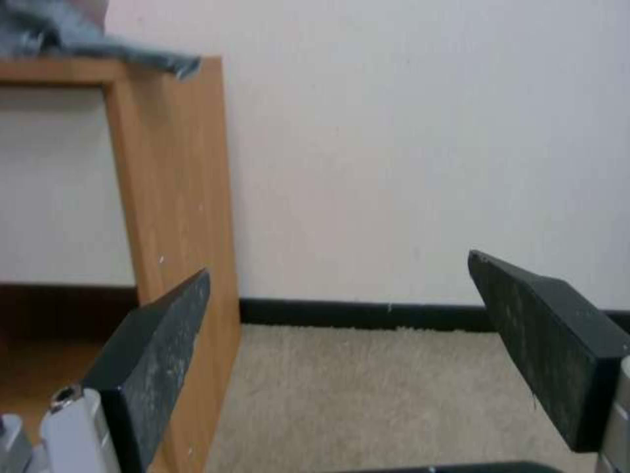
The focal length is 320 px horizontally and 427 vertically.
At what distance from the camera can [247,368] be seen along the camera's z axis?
635mm

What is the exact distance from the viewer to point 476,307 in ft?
2.33

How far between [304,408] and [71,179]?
44.0cm

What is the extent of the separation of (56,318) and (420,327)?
0.77 meters

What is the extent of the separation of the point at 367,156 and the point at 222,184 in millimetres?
275

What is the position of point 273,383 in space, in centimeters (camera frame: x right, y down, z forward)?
(-8.0, 20.9, 61.0)

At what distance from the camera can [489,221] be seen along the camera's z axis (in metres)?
0.65

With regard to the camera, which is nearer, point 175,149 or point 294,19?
point 175,149

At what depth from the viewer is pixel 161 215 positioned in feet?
1.15

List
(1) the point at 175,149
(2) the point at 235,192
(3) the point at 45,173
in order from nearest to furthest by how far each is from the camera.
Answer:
(3) the point at 45,173 → (1) the point at 175,149 → (2) the point at 235,192

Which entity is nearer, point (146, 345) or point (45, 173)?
point (146, 345)

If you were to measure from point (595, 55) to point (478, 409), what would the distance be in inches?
20.11

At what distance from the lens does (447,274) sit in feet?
2.25

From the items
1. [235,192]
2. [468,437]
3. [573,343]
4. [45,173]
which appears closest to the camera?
[573,343]

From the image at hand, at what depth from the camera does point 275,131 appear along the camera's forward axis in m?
0.61

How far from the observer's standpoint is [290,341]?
0.69 metres

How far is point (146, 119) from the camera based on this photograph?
0.32 metres

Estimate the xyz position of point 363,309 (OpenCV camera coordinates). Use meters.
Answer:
(0.106, 0.121, 0.712)

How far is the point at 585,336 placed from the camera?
0.253ft

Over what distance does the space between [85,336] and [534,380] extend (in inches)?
28.66

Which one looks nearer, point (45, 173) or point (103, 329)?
point (45, 173)

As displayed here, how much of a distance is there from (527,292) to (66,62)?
0.32m

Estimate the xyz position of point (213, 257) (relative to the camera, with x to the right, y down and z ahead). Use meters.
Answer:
(-0.167, 0.024, 0.523)
